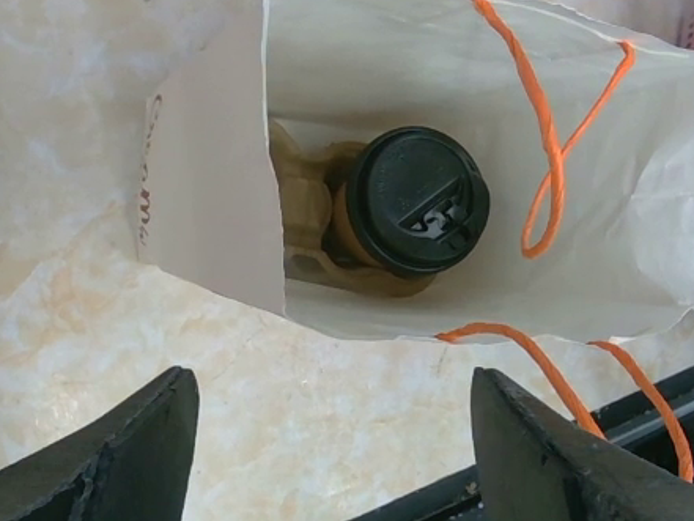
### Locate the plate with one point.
I can't find the plate in this picture.

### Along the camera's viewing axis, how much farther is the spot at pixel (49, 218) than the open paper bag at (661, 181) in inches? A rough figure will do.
4 in

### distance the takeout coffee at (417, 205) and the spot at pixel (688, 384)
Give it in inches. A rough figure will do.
18 in

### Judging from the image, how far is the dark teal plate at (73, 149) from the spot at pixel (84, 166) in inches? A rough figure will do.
This photo doesn't show any dark teal plate.

